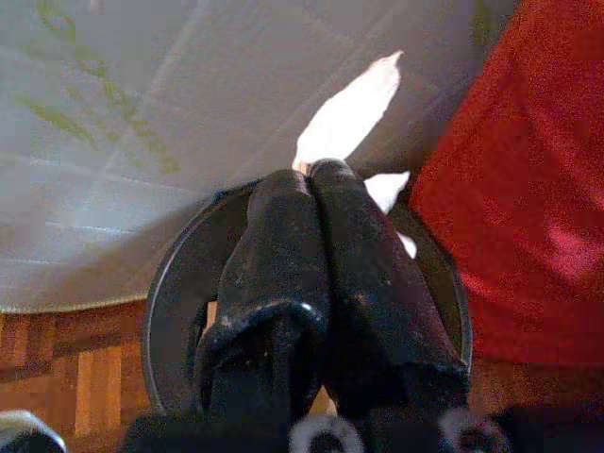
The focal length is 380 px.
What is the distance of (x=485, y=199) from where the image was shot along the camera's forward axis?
0.732ft

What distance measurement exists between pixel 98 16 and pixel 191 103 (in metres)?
0.074

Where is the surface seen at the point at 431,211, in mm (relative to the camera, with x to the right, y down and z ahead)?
(100, -11, 289)

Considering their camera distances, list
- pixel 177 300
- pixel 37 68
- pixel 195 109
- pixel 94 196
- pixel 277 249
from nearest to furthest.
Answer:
pixel 277 249
pixel 37 68
pixel 195 109
pixel 94 196
pixel 177 300

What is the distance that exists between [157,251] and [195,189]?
0.446 ft

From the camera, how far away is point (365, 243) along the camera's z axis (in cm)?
6.3

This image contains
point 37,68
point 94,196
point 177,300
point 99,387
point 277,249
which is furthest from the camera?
point 99,387

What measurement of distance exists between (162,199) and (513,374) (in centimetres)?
53.0

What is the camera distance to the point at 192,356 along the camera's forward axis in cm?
42.1

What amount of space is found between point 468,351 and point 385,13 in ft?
0.810

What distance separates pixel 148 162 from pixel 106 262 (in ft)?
0.687

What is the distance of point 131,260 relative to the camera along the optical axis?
0.461 m

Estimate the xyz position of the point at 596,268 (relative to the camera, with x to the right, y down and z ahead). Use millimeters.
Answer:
(179, 25, 228)

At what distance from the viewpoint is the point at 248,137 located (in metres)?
0.298

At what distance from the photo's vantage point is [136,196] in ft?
1.120

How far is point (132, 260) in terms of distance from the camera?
1.504ft

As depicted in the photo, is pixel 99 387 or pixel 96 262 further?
pixel 99 387

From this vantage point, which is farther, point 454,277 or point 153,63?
point 454,277

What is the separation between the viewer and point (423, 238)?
31.6cm

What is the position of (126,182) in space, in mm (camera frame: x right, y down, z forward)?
(-146, -37, 320)

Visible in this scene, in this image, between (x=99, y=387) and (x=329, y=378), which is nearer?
(x=329, y=378)

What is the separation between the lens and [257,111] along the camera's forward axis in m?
0.274

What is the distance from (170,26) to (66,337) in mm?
617
